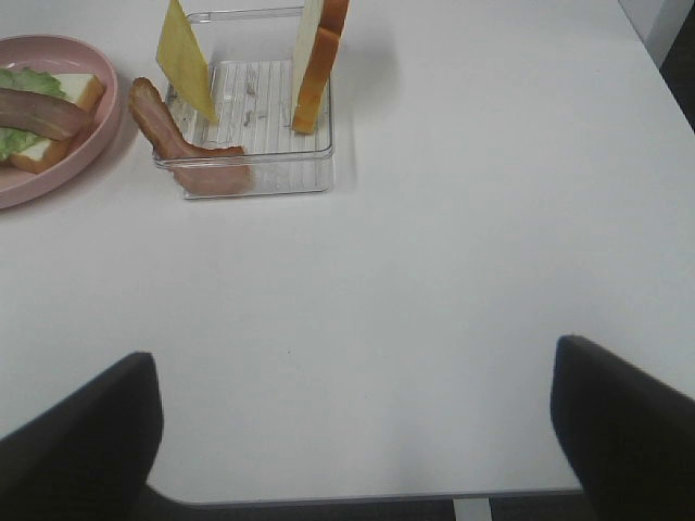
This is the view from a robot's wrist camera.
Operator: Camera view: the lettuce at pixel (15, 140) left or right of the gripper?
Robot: left
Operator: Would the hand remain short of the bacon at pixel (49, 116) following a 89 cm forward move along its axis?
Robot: no
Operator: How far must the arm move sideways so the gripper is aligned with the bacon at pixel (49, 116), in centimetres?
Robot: 24.0 cm left
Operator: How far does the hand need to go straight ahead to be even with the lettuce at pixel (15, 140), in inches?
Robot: about 13.6 in
